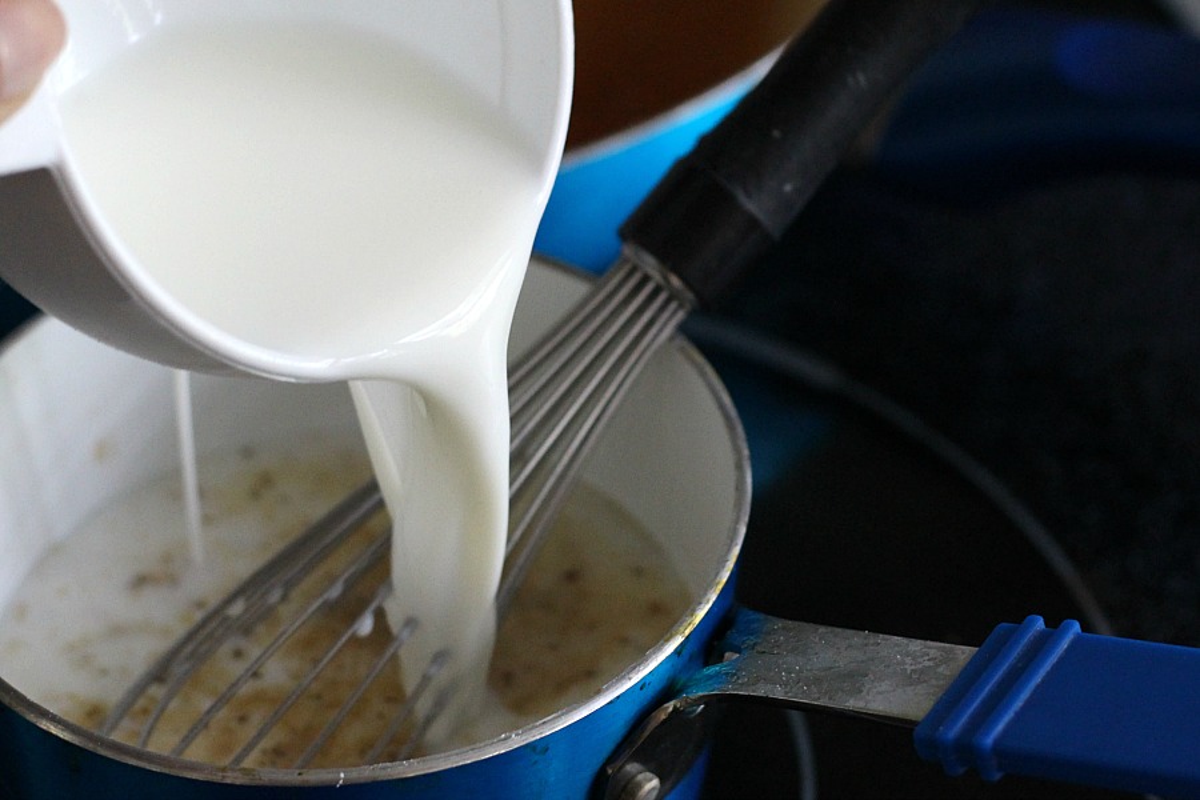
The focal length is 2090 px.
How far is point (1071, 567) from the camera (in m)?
0.458
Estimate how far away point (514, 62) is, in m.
0.359
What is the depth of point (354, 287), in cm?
33.7
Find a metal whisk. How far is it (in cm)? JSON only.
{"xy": [536, 495], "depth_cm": 42.0}
